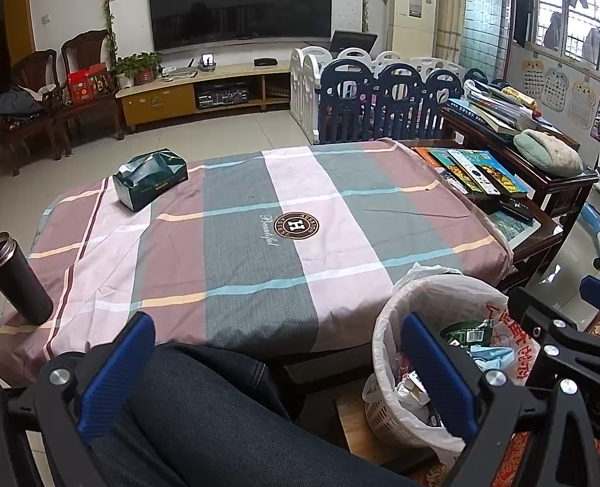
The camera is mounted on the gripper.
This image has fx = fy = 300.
Query: Depth to the spot at pixel (345, 21), please. In m, please.
Result: 2.38
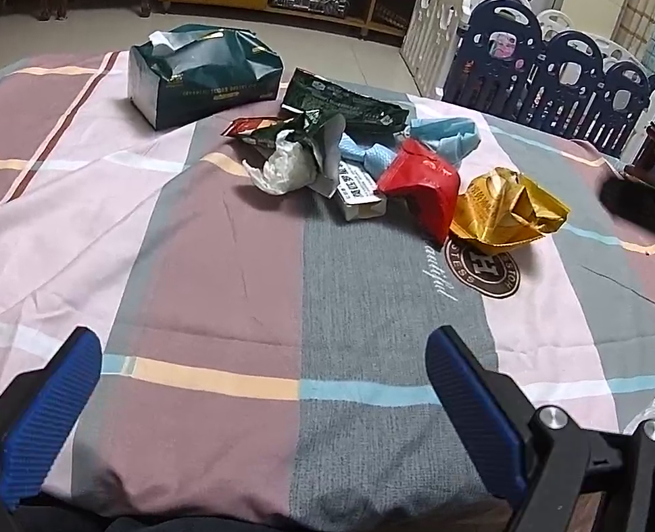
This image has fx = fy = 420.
Query: Depth to the spot at pixel (413, 531), please. In m, please.
Result: 0.23
